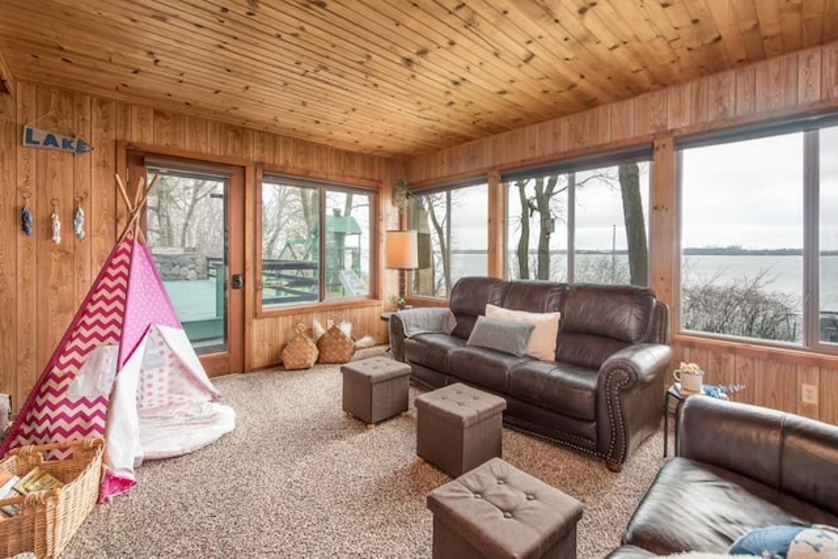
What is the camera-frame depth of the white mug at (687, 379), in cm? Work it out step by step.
Edge pixels: (674, 377), (703, 377)
Real span parallel to the image plane ≈ 17.0 cm
Span in pixels = 703 − 674 = 29 px
Focal length ≈ 390 px
Distance = focal length × real span ÷ span in pixels = 390 × 17.0 ÷ 29 = 228.6 cm
